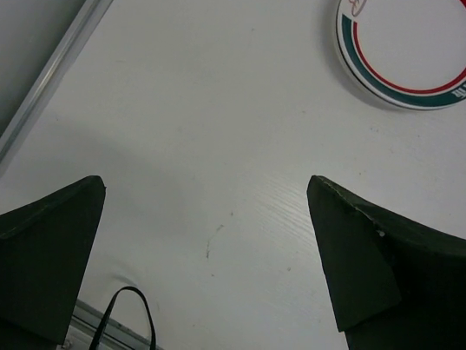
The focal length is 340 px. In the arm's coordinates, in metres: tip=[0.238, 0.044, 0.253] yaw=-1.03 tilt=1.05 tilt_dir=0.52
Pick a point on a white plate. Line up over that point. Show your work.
White plate: at (414, 19)
Spot straight below the gripper: (207, 196)
Gap right in the image: about 0.264 m
Gap up in the image: about 0.218 m
Image right, in the arm's axes = (cos(yaw), sin(yaw)) = (cos(-1.03), sin(-1.03)) = (0.515, -0.857)
Image up, in the arm's axes = (-sin(yaw), cos(yaw)) = (0.857, 0.515)
Move = gap right * image right + gap up * image up = 0.264 * (0.515, -0.857) + 0.218 * (0.857, 0.515) = (0.323, -0.114) m
Goal = tip + move = (0.238, 0.044) + (0.323, -0.114) = (0.561, -0.070) m
Length of the move = sqrt(0.323^2 + (-0.114)^2) = 0.343 m
Lined up already (within 0.02 m)? 0.343 >= 0.02, so no
